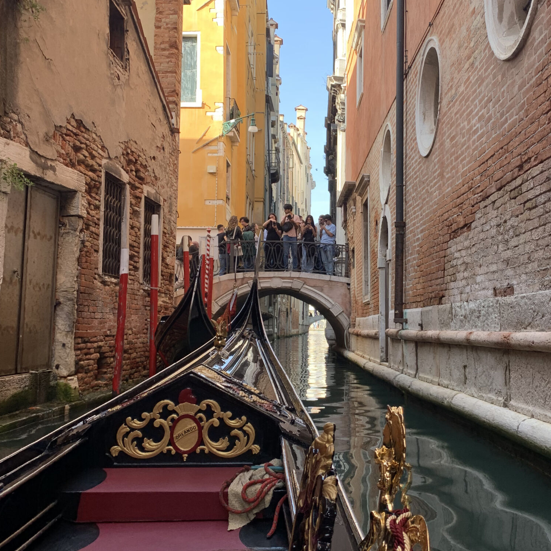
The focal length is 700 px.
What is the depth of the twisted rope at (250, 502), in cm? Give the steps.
Edge pixels: (269, 462), (269, 537)
True span ≈ 18.2 cm
Span in the image = 537 − 462 = 75 px
Depth = focal length × true span ÷ span in the image = 700 × 18.2 ÷ 75 = 169.9 cm
